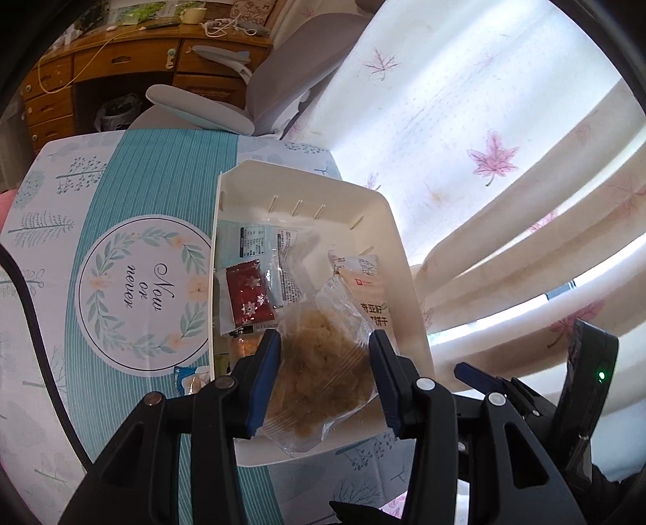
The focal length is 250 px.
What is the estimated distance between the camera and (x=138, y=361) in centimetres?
20.2

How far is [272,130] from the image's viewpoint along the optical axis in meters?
0.533

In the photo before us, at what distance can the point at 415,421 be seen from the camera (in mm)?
63

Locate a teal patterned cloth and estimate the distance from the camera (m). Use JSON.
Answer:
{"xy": [133, 283], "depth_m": 0.232}

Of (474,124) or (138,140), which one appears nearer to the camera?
(474,124)

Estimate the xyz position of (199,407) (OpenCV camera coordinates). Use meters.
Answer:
(-0.038, 0.041, 0.062)

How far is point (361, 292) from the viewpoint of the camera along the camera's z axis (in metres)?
0.277

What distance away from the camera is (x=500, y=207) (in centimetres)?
19.7

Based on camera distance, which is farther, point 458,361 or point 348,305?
point 458,361

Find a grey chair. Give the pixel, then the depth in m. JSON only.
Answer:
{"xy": [283, 81], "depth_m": 0.472}

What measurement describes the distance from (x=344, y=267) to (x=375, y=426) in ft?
0.639

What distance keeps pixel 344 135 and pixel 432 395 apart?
510 millimetres

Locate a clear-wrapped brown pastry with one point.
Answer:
(323, 364)

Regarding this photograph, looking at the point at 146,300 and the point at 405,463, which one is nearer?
the point at 146,300

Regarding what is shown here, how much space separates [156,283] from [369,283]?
0.256 metres

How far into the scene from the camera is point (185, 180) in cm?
31.8

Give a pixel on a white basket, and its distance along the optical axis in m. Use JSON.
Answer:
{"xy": [307, 190], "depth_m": 0.336}

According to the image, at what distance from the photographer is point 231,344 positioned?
0.711 ft

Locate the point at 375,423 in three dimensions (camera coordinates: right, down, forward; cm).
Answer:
(6.0, 16.5, 23.4)

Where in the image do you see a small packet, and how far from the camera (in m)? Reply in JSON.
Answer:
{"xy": [190, 378], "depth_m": 0.202}

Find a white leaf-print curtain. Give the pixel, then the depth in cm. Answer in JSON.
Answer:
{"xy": [485, 162], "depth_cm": 22.8}

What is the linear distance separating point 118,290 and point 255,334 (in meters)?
0.180

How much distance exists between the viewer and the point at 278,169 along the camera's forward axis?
0.295 metres
